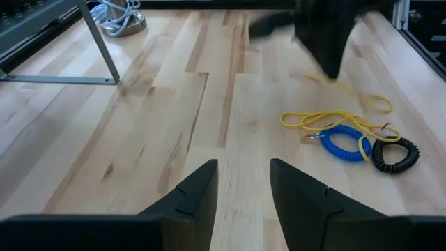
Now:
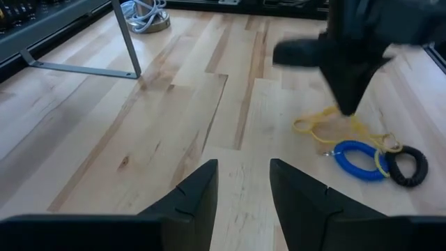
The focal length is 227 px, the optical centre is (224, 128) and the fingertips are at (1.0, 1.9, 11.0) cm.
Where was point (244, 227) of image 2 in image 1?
[233, 224]
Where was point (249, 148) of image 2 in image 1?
[234, 144]
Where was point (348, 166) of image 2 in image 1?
[332, 147]
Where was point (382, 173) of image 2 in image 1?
[363, 154]
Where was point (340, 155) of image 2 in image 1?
[324, 138]
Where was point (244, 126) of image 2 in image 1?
[227, 123]
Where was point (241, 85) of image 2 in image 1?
[222, 82]
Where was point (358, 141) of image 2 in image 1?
[343, 125]
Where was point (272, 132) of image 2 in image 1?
[256, 126]
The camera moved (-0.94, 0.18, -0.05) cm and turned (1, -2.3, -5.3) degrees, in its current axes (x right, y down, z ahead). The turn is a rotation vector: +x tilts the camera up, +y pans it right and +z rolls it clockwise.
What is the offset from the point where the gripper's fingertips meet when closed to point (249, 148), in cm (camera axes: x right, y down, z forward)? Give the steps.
Same point in image 1: (234, 144)
Lens distortion: small
Corrected for the turn = (234, 144) rotated by (-1, 2.3, 5.3) degrees = (241, 149)
Disparity in x = 241 - 249 = -8 px, too small to triangulate
Depth by eye ≈ 27.3 cm
Right of the camera = (x - centre x) * depth / focal length = (249 - 224) * 27.3 / 227 = 3.0 cm
Down from the camera = (y - centre y) * depth / focal length = (148 - 128) * 27.3 / 227 = 2.4 cm
Offset = (right, down, depth) - fingertips = (3.0, 2.4, 27.3) - (1.0, 1.9, 11.0) = (2.0, 0.5, 16.3) cm
Between the fingers? no
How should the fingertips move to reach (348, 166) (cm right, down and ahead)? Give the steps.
Same point in image 1: (332, 147)
Lens distortion: small
Corrected for the turn = (332, 147) rotated by (-1, 2.3, 5.3) degrees = (341, 162)
Disparity in x = 341 - 348 = -7 px, too small to triangulate
Depth by eye ≈ 24.5 cm
Right of the camera ≈ 13.5 cm
Down from the camera ≈ 4.2 cm
Offset = (right, down, depth) - fingertips = (13.5, 4.2, 24.5) - (1.0, 1.9, 11.0) = (12.5, 2.3, 13.5) cm
Between the fingers? no
